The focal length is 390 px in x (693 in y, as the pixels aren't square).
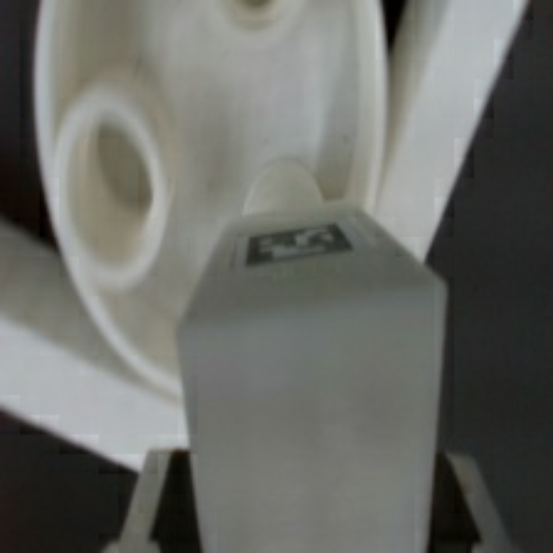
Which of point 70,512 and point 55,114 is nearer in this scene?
point 55,114

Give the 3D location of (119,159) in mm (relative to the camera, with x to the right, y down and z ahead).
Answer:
(-56, -22, 137)

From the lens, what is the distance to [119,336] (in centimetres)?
12.9

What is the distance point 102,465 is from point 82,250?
83mm

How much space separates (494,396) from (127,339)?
16.3 cm

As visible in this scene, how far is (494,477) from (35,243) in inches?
8.45

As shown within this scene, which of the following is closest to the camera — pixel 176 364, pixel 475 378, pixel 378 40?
pixel 378 40

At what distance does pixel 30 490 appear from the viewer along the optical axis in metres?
0.182

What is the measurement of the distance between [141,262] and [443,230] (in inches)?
4.61

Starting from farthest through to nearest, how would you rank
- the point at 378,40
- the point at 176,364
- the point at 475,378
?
the point at 475,378 → the point at 176,364 → the point at 378,40

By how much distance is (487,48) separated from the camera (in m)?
0.114

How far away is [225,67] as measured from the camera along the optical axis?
0.131m

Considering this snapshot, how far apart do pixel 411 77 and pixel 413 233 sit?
0.028 metres

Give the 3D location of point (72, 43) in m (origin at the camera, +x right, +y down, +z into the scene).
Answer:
(-0.063, -0.039, 0.119)

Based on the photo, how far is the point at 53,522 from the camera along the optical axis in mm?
187

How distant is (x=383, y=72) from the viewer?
11.4 cm

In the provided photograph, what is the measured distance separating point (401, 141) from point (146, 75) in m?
0.083

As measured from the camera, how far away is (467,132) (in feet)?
0.393

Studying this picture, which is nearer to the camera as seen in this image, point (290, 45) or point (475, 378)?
point (290, 45)

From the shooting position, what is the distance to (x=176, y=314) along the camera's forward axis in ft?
0.494

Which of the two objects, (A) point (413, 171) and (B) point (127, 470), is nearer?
(A) point (413, 171)

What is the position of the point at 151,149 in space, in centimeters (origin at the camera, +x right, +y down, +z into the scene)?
(-3.8, -2.1, 11.7)

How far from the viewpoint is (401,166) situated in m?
0.122
